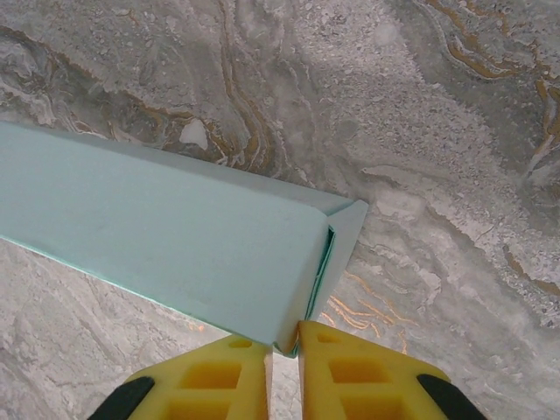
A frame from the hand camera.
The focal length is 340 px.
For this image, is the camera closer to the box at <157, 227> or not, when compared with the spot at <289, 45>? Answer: Yes
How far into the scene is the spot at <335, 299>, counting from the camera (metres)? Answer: 0.20 metres
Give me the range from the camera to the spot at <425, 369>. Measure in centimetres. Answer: 7 centimetres
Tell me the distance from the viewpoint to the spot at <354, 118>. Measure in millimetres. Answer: 191 millimetres
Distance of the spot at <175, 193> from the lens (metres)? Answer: 0.10 metres
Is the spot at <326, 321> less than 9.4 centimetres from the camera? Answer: No
